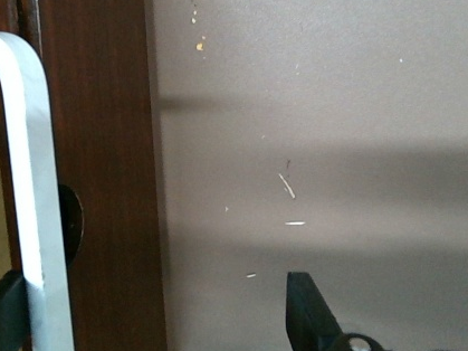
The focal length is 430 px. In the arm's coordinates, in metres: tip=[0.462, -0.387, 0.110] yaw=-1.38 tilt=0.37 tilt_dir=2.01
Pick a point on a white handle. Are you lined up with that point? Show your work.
White handle: pixel (17, 63)
Going straight down, the gripper lands at: (239, 183)
Error right in the image: about -0.029 m
Error up in the image: about 0.084 m
Image right, in the arm's axes = (cos(yaw), sin(yaw)) = (cos(-1.38), sin(-1.38)) = (0.190, -0.982)
Image up, in the arm's axes = (-sin(yaw), cos(yaw)) = (0.982, 0.190)
Move = error right * image right + error up * image up = -0.029 * (0.190, -0.982) + 0.084 * (0.982, 0.190) = (0.077, 0.044) m
New position = tip + move = (0.462, -0.387) + (0.077, 0.044) = (0.539, -0.343) m
Distance to move = sqrt(0.077^2 + 0.044^2) = 0.089 m
Lined up (within 0.02 m)? 0.089 >= 0.02, so no
